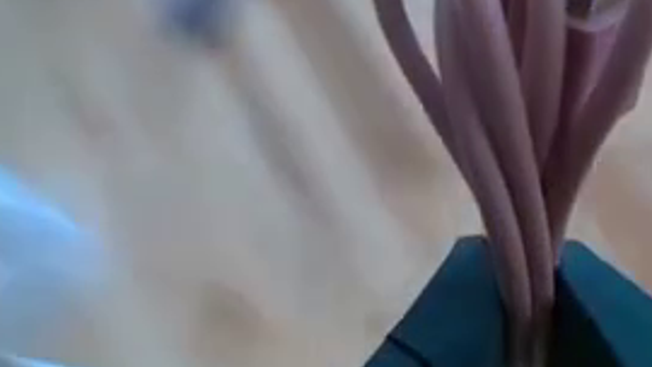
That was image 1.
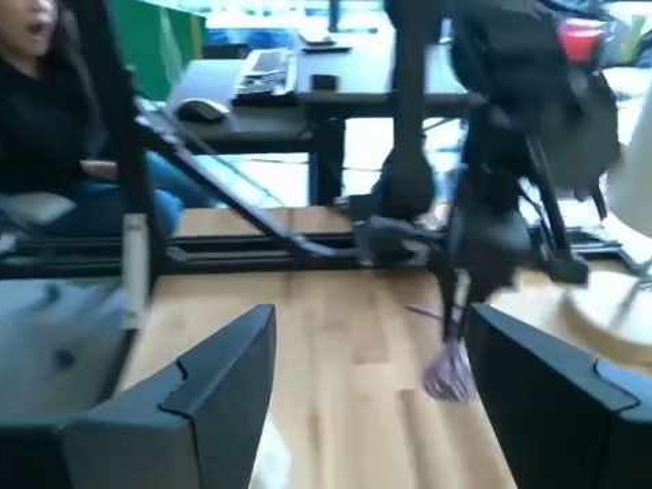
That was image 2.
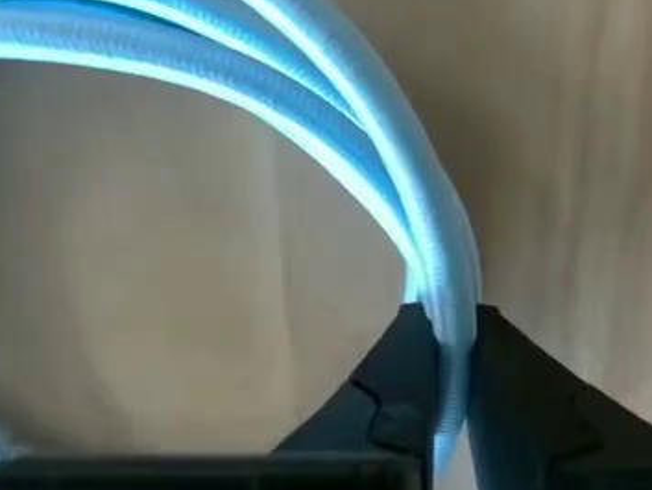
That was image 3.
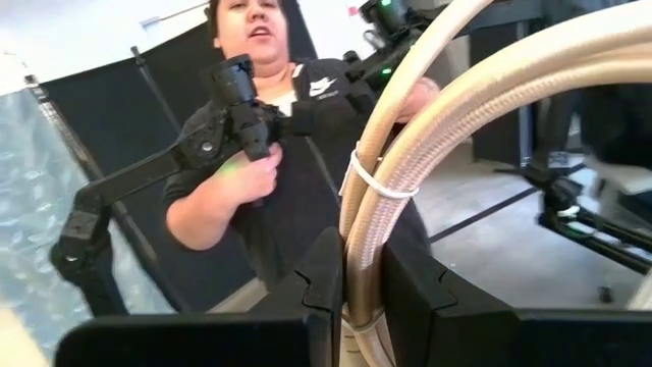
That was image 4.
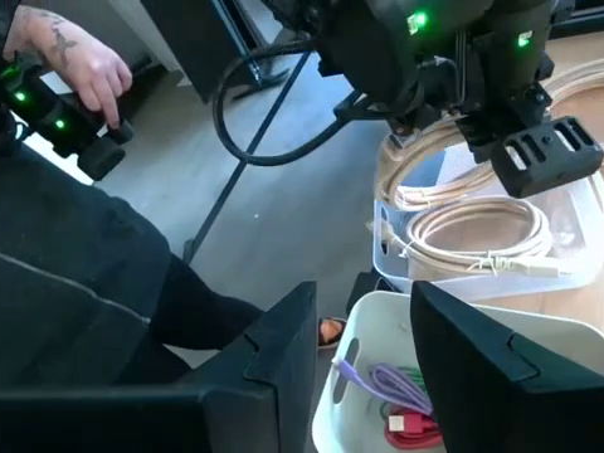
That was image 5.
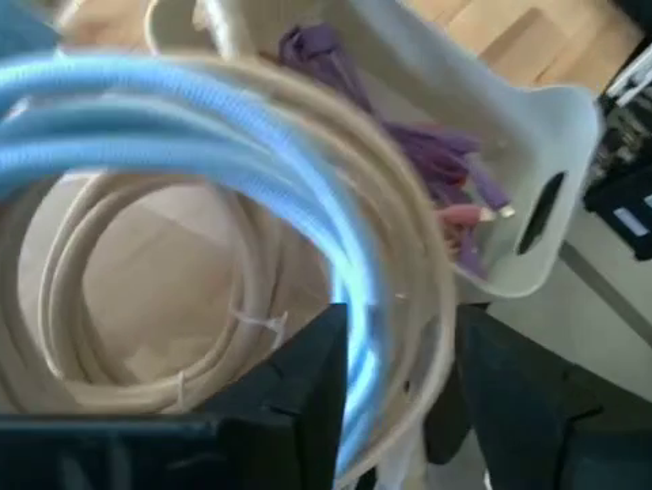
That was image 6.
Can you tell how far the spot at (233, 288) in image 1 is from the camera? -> approx. 46.6 centimeters
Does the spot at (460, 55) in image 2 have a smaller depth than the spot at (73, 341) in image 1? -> yes
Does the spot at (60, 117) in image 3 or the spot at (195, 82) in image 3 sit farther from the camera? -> the spot at (60, 117) in image 3
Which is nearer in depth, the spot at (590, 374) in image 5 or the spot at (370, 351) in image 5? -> the spot at (590, 374) in image 5
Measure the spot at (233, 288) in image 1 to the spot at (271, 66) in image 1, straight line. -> approx. 13.6 centimeters
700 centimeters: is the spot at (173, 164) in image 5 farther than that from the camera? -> no
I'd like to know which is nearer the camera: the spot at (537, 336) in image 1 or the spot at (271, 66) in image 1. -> the spot at (537, 336) in image 1
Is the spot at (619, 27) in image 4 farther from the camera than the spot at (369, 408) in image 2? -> no
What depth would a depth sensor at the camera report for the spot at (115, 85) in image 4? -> approx. 212.6 centimeters
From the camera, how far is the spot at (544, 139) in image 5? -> approx. 22.6 centimeters
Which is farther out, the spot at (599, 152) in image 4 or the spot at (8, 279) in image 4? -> the spot at (8, 279) in image 4
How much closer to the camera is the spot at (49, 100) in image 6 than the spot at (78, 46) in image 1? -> 47.8 centimeters
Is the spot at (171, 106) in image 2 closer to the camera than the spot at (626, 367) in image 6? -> yes
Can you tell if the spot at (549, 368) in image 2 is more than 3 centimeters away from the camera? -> yes
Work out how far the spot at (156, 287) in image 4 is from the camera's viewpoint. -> approx. 212.7 centimeters
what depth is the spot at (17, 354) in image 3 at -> approx. 13.0 centimeters
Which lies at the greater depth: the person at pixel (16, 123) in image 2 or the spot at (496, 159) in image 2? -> the person at pixel (16, 123) in image 2
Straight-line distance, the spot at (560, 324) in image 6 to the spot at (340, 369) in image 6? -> approx. 147.9 centimeters
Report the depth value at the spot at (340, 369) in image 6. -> approx. 8.6 centimeters
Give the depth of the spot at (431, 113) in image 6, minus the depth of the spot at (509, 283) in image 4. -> -146.2 centimeters
